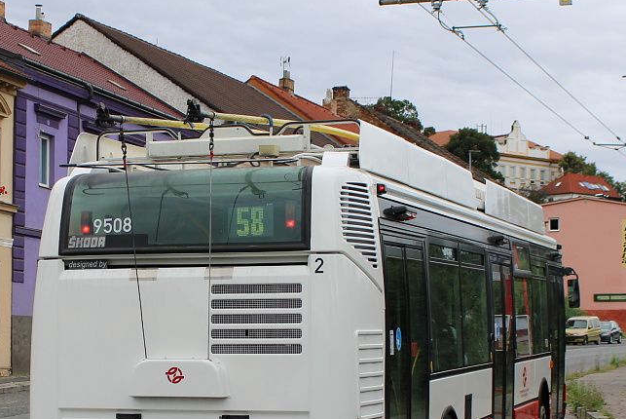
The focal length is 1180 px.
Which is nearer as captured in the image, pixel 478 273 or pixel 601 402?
pixel 478 273

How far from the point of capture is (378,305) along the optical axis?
7.95m

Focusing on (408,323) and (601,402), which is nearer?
(408,323)

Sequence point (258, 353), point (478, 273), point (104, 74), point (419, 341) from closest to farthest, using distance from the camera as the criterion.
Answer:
point (258, 353), point (419, 341), point (478, 273), point (104, 74)

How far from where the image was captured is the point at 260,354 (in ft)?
24.5

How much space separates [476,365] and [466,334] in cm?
49

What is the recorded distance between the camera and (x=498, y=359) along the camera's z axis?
12.0 meters

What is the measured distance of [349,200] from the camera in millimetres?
7790

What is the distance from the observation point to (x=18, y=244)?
109ft

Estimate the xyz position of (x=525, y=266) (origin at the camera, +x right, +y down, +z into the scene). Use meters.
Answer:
(2.47, 0.67, 13.87)

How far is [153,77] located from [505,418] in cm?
3836

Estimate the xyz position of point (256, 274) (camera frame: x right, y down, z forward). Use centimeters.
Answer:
(-37, 42, 761)

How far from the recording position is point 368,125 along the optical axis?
8661 millimetres

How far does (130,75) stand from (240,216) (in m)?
43.3

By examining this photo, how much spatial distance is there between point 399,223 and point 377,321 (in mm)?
1043

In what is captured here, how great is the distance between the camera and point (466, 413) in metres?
10.5

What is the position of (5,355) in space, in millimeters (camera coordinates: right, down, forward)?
(-8542, 4037, 32180)

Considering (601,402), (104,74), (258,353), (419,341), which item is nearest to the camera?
(258,353)

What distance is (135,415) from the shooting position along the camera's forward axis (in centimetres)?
761

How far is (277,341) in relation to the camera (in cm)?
748

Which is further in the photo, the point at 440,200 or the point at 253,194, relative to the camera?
the point at 440,200

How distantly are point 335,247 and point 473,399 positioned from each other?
12.3 feet

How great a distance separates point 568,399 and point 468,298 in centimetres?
1349
